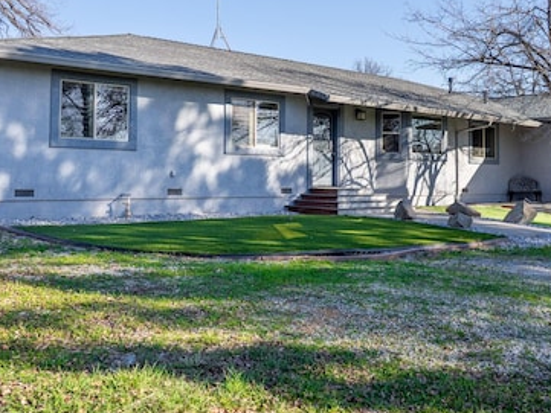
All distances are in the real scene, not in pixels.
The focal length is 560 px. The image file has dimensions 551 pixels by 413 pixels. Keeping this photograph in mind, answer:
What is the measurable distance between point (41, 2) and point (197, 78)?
12.0m

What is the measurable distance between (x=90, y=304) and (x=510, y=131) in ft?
56.4

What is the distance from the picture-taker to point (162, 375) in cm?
293

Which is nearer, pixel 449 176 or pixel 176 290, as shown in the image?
pixel 176 290

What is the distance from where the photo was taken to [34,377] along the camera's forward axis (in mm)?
2877

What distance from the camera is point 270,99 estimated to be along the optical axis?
12634mm

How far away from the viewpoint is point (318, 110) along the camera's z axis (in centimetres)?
1389

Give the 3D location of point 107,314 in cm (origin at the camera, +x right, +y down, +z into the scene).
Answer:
(-118, 76, 403)

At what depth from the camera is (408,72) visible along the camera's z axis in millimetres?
15251

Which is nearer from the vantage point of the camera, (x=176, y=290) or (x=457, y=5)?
(x=176, y=290)

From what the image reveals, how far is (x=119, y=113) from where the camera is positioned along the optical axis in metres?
10.7

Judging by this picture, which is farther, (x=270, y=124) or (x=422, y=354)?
(x=270, y=124)

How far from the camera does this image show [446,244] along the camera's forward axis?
8242 millimetres

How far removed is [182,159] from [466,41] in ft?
24.7

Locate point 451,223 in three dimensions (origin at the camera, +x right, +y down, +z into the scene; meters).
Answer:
(3.35, 0.31, 10.65)

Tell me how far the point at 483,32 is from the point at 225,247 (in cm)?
933

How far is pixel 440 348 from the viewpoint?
356cm

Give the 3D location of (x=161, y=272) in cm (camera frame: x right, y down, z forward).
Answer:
(-114, 65, 566)

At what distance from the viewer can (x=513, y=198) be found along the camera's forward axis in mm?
18337

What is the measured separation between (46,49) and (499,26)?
9942 millimetres

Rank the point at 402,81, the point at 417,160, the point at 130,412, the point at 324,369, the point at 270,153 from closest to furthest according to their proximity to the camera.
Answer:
the point at 130,412
the point at 324,369
the point at 270,153
the point at 417,160
the point at 402,81

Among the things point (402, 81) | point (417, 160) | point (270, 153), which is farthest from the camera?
point (402, 81)

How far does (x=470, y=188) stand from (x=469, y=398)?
15.4 meters
